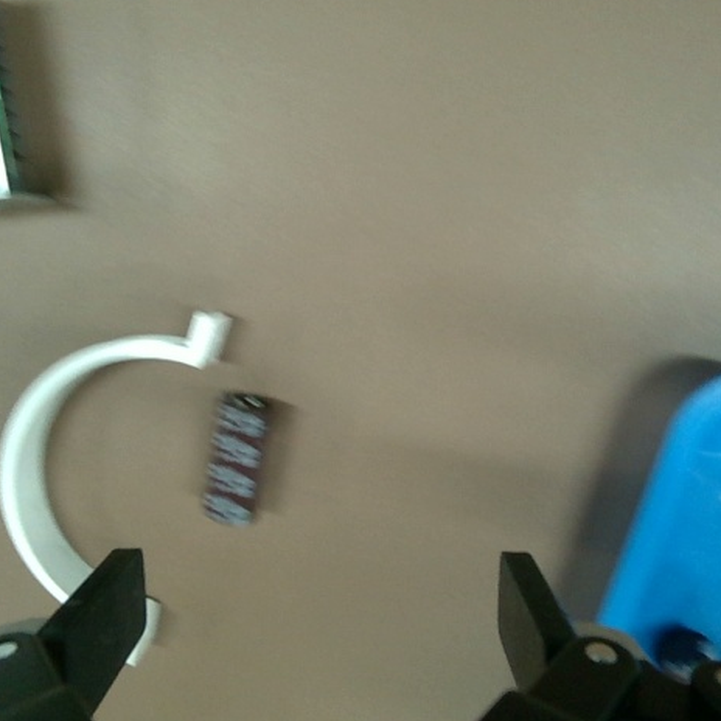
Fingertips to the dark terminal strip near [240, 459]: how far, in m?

0.139 m in a straight line.

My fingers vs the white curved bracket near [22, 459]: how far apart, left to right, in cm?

About 16.7 cm to the left, I think.

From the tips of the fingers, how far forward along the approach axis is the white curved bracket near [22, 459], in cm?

Close to 15.0 cm.

